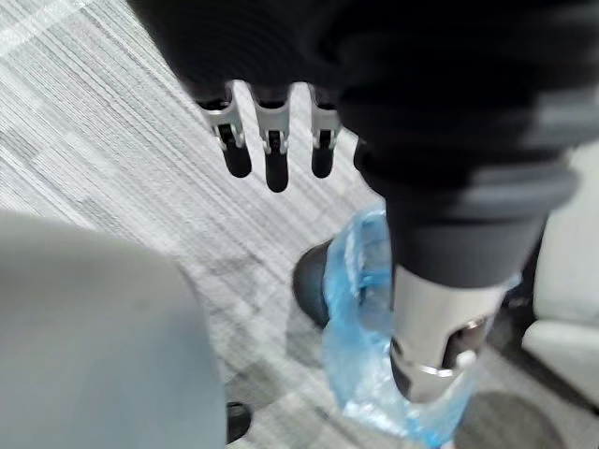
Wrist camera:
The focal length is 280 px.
### Please estimate how far pixel <12, 41> lies from pixel <315, 195>.
Options: 33.0 centimeters | 62.9 centimeters
62.9 centimeters

### Say which is nearer to the lens: pixel <232, 211> or pixel <506, 381>.
Options: pixel <232, 211> | pixel <506, 381>
pixel <232, 211>

### If you stretched a string from pixel <232, 211> straight to pixel <224, 62>, how long would it be?
Options: 244.3 centimeters | 24.3 centimeters | 52.5 centimeters | 113.2 centimeters
52.5 centimeters

